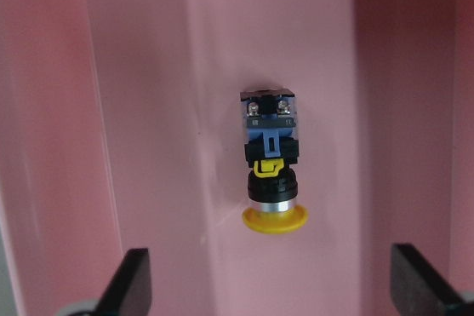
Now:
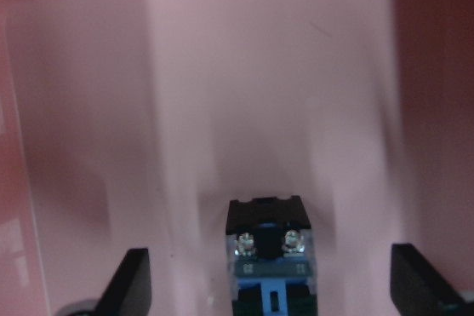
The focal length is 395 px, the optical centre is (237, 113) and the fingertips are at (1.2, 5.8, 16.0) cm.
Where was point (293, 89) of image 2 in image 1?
[283, 15]
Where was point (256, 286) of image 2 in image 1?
[260, 135]
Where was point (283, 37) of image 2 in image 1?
out of view
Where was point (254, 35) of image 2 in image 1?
out of view
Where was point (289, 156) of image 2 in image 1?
[280, 60]
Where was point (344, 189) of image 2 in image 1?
[316, 83]
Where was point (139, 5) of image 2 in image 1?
out of view
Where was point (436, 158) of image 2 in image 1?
[380, 63]
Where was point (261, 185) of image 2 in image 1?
[261, 80]
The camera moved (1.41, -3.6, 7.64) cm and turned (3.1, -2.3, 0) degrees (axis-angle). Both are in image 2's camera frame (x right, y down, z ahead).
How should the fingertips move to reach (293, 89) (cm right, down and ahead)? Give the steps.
Match in image 1: (283, 15)
Lens distortion: small
With the camera's turn undone = (283, 15) rotated by (-3.1, 2.3, 0) degrees = (299, 37)
Shift in y = 37 - 89 = -52 px
Pixels from centre = 37 - 113 = -76 px
Depth = (focal length * move down - pixels from centre * move ahead) / shift = (395 * (-3.6) - (-76) * 7.64) / (-52) = (-1422 - (-580.64)) / (-52) = -841.36 / (-52) = 16.2 cm
Right of the camera = (x - centre x) * depth / focal length = (293 - 237) * 16.2 / 395 = 2.3 cm
Down from the camera = (y - centre y) * depth / focal length = (89 - 113) * 16.2 / 395 = -1.0 cm
Offset = (right, down, depth) - fingertips = (2.3, -1.0, 16.2) - (1.2, 5.8, 16.0) = (1.1, -6.8, 0.2) cm
Between the fingers? no
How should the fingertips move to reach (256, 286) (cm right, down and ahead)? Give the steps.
Match in image 1: (260, 135)
Lens distortion: small
With the camera's turn undone = (260, 135) rotated by (-3.1, 2.3, 0) degrees = (276, 157)
Shift in y = 157 - 286 = -129 px
Pixels from centre = 157 - 113 = 44 px
Depth = (focal length * move down - pixels from centre * move ahead) / shift = (395 * (-3.6) - 44 * 7.64) / (-129) = (-1422 - 336.16) / (-129) = -1758.16 / (-129) = 13.6 cm
Right of the camera = (x - centre x) * depth / focal length = (256 - 237) * 13.6 / 395 = 0.7 cm
Down from the camera = (y - centre y) * depth / focal length = (286 - 113) * 13.6 / 395 = 6.0 cm
Offset = (right, down, depth) - fingertips = (0.7, 6.0, 13.6) - (1.2, 5.8, 16.0) = (-0.5, 0.2, -2.4) cm
Between the fingers? yes
